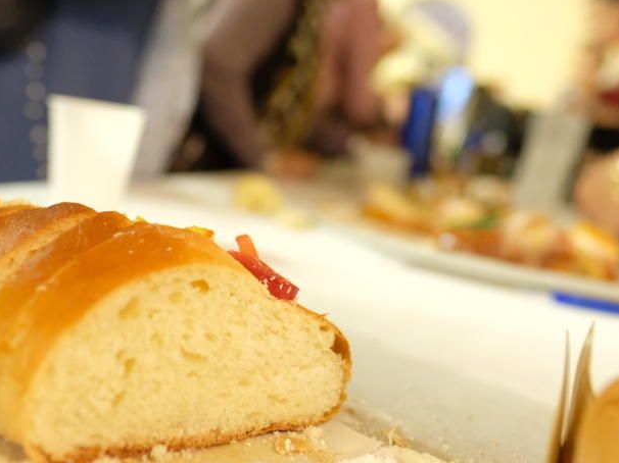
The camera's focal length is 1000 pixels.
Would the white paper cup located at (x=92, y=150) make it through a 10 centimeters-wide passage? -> Yes
